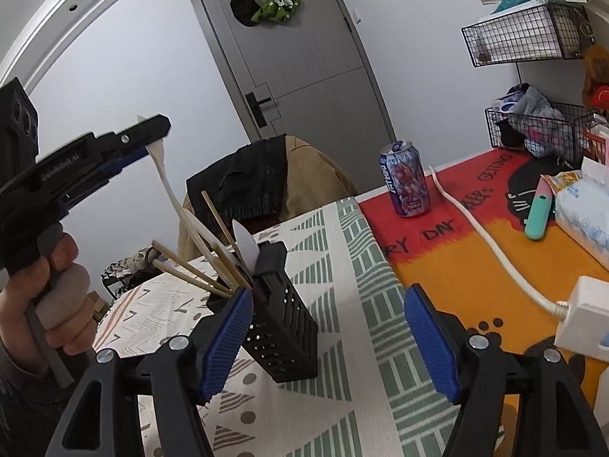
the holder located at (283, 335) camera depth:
0.210 m
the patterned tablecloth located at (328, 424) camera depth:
0.186 m
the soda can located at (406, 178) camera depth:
0.402 m
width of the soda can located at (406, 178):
0.064 m
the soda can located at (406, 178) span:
0.123 m
